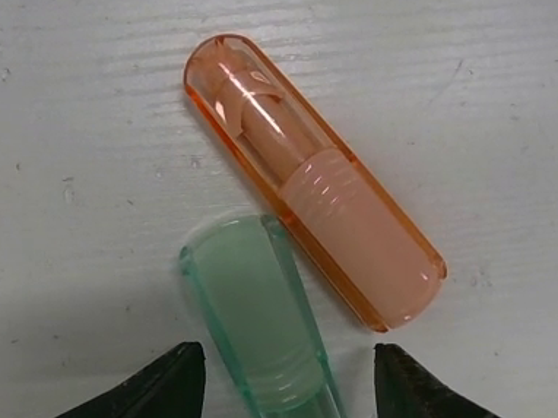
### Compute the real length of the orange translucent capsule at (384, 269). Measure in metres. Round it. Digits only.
0.08

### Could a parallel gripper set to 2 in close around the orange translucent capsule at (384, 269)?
Yes

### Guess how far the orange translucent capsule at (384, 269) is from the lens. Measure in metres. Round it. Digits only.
0.14

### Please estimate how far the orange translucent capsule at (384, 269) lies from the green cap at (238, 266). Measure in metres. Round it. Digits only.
0.04

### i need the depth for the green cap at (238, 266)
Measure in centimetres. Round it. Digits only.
14

